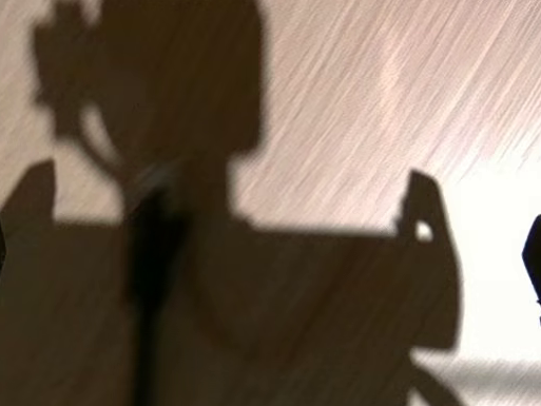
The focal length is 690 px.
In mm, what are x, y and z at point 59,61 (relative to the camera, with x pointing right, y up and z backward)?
(-65, 43, -210)

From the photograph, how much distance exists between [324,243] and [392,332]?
1.26 inches

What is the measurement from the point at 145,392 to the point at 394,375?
0.075 meters

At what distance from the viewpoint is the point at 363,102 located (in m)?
0.199

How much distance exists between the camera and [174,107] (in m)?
0.206

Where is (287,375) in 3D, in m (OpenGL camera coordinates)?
(0.005, -0.051, -0.200)

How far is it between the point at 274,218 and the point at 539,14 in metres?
0.089

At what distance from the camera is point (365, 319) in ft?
0.649

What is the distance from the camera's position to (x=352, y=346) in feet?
0.650

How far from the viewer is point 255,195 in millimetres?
202

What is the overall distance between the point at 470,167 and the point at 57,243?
12.4 cm

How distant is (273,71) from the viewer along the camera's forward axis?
202 mm

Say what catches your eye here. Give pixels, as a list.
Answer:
- thin black cable (143,364)

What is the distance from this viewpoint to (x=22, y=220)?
21.0cm

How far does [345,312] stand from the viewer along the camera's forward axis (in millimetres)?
199
